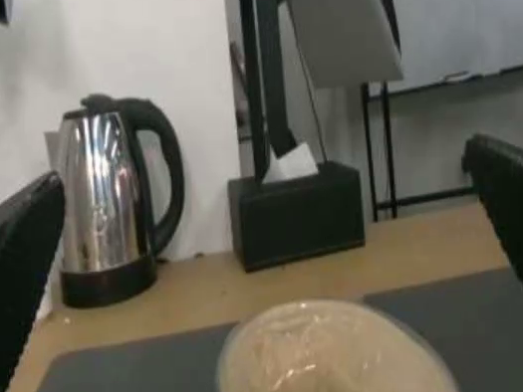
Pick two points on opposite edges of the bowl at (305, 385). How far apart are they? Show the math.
Actual size ≈ 15.1 cm
Opposite edges: (218, 391), (452, 376)
Size in the image = √((452 - 218)² + (391 - 376)²) = 234 px
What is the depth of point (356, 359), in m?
0.378
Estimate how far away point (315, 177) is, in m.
0.779
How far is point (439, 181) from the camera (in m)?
3.157
